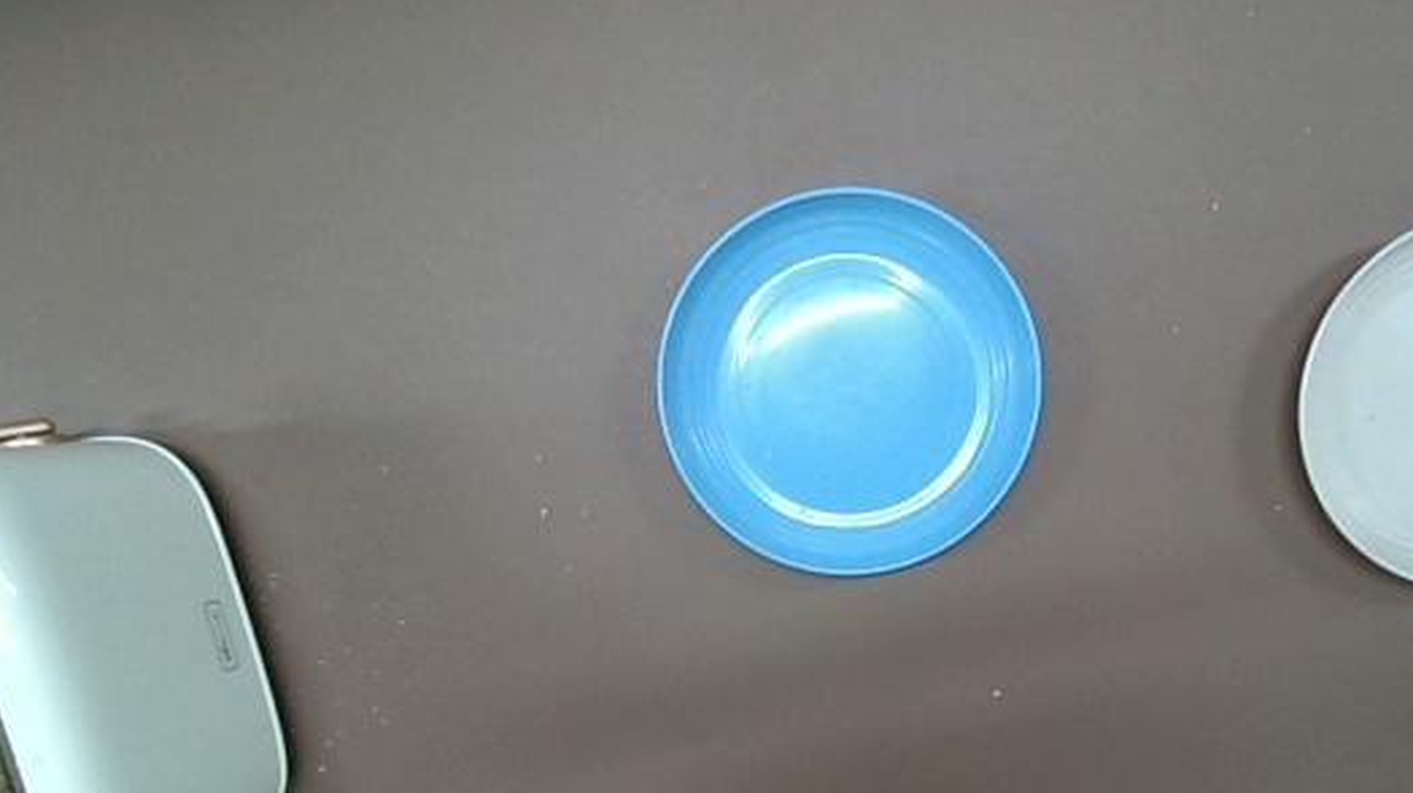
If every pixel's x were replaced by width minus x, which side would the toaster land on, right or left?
right
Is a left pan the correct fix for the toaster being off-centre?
yes
